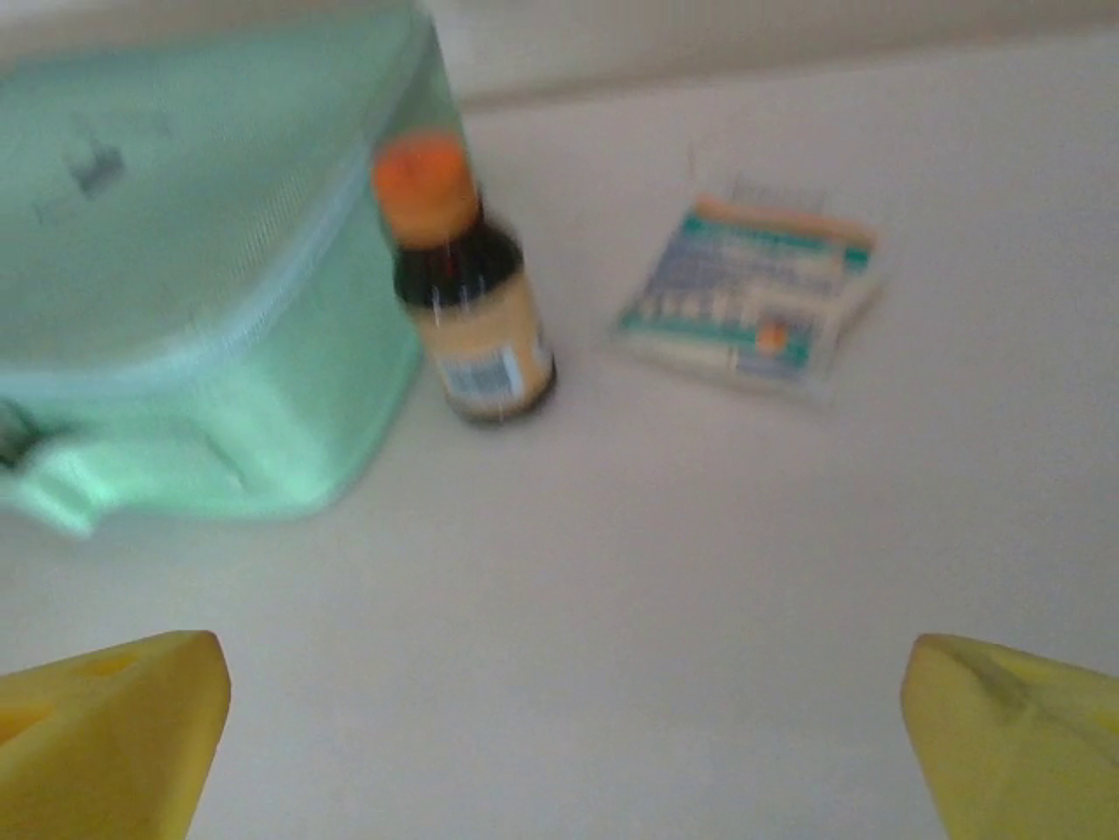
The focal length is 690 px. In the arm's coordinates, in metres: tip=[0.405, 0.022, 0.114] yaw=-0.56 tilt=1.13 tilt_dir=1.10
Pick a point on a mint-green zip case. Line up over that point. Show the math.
Mint-green zip case: at (177, 265)
Spot straight below the gripper: (638, 798)
Gap right in the picture ≈ -0.126 m
Gap up in the picture ≈ 0.135 m
Picture right, in the arm's axes = (cos(yaw), sin(yaw)) = (cos(-0.56), sin(-0.56)) = (0.847, -0.531)
Picture up, in the arm's axes = (-sin(yaw), cos(yaw)) = (0.531, 0.847)
Move = gap right × picture right + gap up × picture up = -0.126 × (0.847, -0.531) + 0.135 × (0.531, 0.847) = (-0.035, 0.181) m
New position = tip + move = (0.405, 0.022) + (-0.035, 0.181) = (0.370, 0.203) m
Distance to move = √((-0.035)² + 0.181²) = 0.184 m
Lined up before the move (within 0.02 m)? 0.184 ≥ 0.02, so no
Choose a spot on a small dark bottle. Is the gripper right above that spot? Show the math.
Small dark bottle: at (467, 315)
Spot straight below the gripper: (638, 798)
Gap right in the picture ≈ -0.040 m
Gap up in the picture ≈ 0.126 m
Picture right, in the arm's axes = (cos(yaw), sin(yaw)) = (cos(-0.56), sin(-0.56)) = (0.847, -0.531)
Picture up, in the arm's axes = (-sin(yaw), cos(yaw)) = (0.531, 0.847)
Move = gap right × picture right + gap up × picture up = -0.040 × (0.847, -0.531) + 0.126 × (0.531, 0.847) = (0.033, 0.128) m
New position = tip + move = (0.405, 0.022) + (0.033, 0.128) = (0.438, 0.150) m
Distance to move = √(0.033² + 0.128²) = 0.132 m
Lined up (within 0.02 m)? 0.132 ≥ 0.02, so no
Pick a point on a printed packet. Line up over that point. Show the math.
Printed packet: at (752, 298)
Spot straight below the gripper: (638, 798)
Gap right in the picture ≈ 0.054 m
Gap up in the picture ≈ 0.166 m
Picture right, in the arm's axes = (cos(yaw), sin(yaw)) = (cos(-0.56), sin(-0.56)) = (0.847, -0.531)
Picture up, in the arm's axes = (-sin(yaw), cos(yaw)) = (0.531, 0.847)
Move = gap right × picture right + gap up × picture up = 0.054 × (0.847, -0.531) + 0.166 × (0.531, 0.847) = (0.134, 0.112) m
New position = tip + move = (0.405, 0.022) + (0.134, 0.112) = (0.539, 0.134) m
Distance to move = √(0.134² + 0.112²) = 0.175 m
Lined up before the move (within 0.02 m)? 0.175 ≥ 0.02, so no
